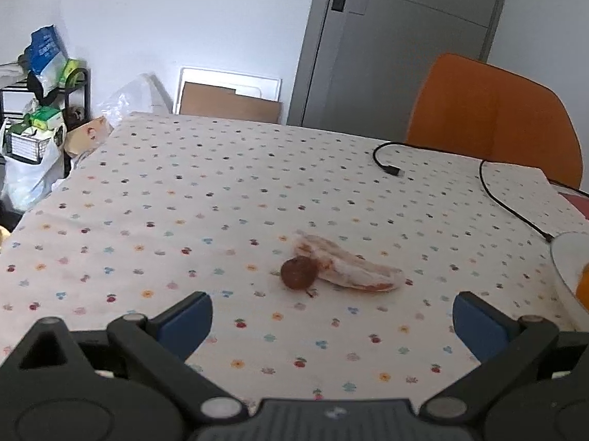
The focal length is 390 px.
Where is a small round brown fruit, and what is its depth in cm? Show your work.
Position in the image: (299, 273)
Edges: (280, 273), (317, 273)
Size in pixels = 317 - 280 = 37 px
Real size: about 2.6 cm
Distance from the camera = focal length * real size / size in pixels = 390 * 2.6 / 37 = 27.4 cm
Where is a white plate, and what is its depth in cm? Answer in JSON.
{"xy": [572, 250], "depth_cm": 36.3}
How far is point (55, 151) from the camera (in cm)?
123.2
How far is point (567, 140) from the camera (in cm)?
79.5
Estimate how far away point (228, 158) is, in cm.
42.8
